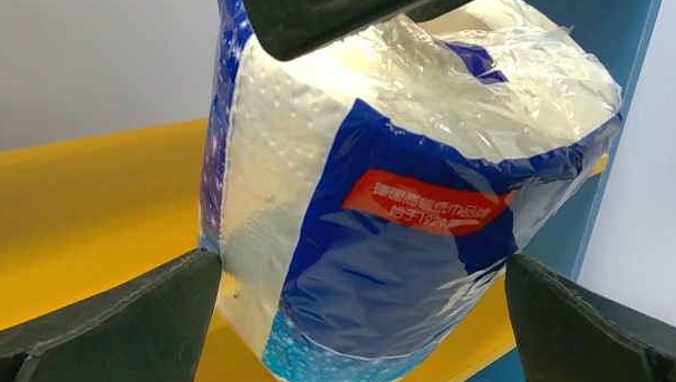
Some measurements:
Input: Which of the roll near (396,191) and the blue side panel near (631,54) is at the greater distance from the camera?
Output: Out of the roll near (396,191) and the blue side panel near (631,54), the one further from the camera is the blue side panel.
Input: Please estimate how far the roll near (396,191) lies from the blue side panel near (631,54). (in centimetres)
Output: Taking depth into account, the roll near (396,191) and the blue side panel near (631,54) are 26.8 cm apart.
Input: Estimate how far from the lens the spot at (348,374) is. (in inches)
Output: The distance between the lens and the spot at (348,374) is 5.7 in.
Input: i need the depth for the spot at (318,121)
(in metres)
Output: Relative to the camera, the spot at (318,121) sits at a depth of 0.092 m.
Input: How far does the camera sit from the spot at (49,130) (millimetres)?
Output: From where the picture was taken, the spot at (49,130) is about 412 mm away.
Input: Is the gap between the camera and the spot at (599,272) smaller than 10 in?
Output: no
